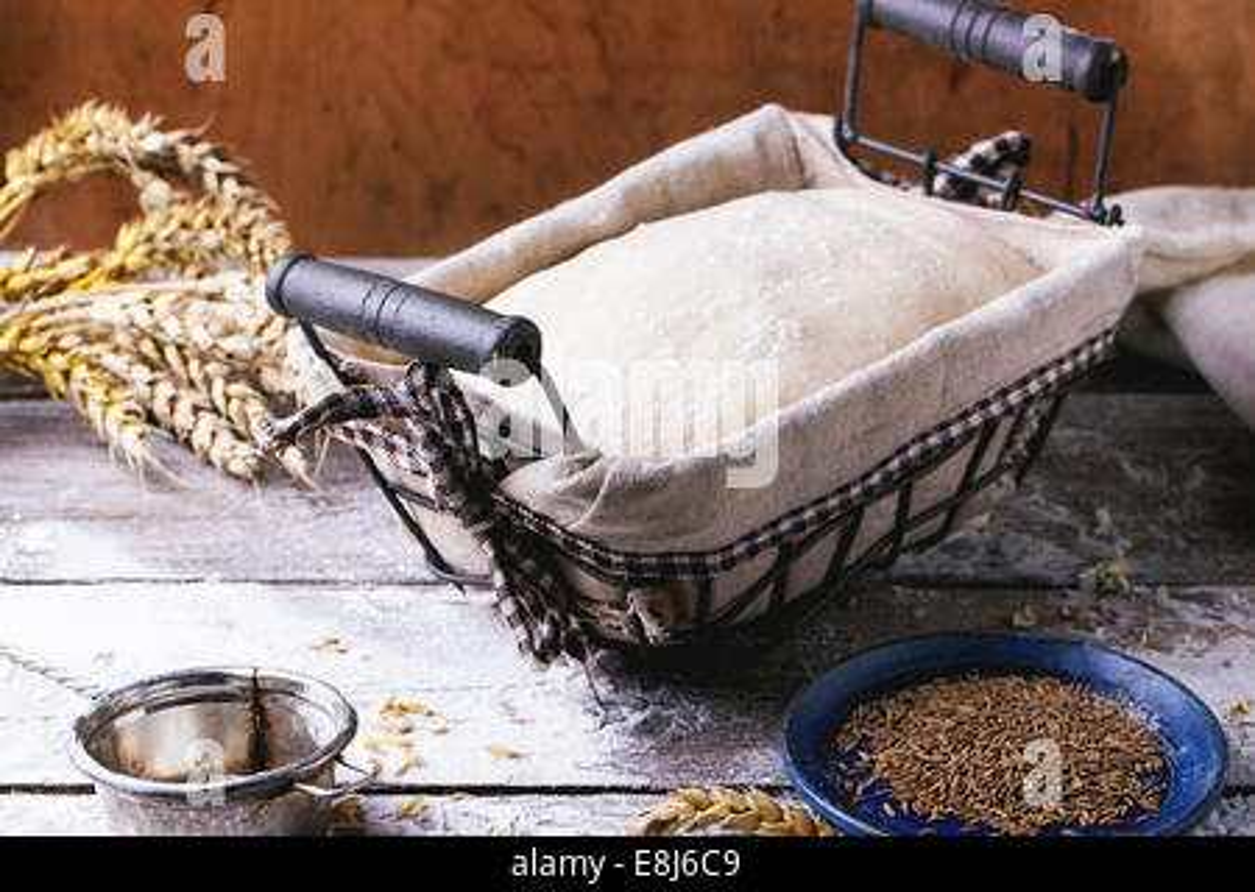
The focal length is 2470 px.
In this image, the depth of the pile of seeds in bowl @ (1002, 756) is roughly 77.9 centimetres.
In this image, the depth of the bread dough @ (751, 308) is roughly 83.6 centimetres.
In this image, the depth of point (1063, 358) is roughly 86.0 centimetres.
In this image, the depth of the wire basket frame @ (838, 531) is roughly 82.1 centimetres.
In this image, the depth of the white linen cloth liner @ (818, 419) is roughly 76.8 centimetres.
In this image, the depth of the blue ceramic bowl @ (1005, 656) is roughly 83.3 centimetres.
